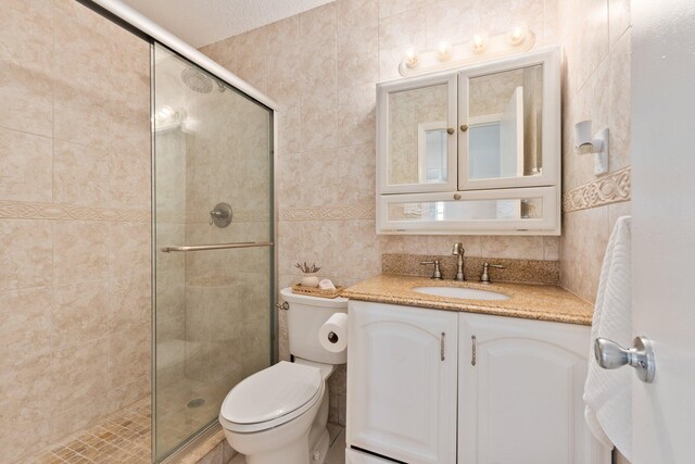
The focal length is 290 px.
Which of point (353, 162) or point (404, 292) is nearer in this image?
point (404, 292)

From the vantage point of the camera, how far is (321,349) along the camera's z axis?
4.98ft

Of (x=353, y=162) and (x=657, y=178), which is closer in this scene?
(x=657, y=178)

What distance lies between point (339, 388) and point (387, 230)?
0.98 m

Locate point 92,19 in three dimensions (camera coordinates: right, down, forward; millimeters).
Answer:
(-1402, -1172, 1621)

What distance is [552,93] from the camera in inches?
47.6

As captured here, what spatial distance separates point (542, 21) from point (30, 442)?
3053 millimetres

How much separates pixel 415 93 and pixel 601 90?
76 centimetres

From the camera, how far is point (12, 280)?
4.36 feet

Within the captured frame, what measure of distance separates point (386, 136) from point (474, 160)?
1.44 feet

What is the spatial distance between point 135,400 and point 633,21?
258 centimetres

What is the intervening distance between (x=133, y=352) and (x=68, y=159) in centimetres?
115

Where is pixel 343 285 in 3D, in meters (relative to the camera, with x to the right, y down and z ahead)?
(-0.02, 0.31, 1.72)

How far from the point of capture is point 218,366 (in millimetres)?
1566

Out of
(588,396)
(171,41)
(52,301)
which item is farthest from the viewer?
(52,301)

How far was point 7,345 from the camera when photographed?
4.29 feet

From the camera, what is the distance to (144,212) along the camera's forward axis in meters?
1.88

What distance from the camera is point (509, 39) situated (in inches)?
52.2

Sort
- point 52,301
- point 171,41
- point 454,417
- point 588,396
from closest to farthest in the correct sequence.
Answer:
1. point 588,396
2. point 454,417
3. point 171,41
4. point 52,301

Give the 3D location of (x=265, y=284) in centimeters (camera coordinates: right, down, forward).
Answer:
(-52, 33, 187)

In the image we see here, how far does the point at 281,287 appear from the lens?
6.28ft

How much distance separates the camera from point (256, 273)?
1.82 metres
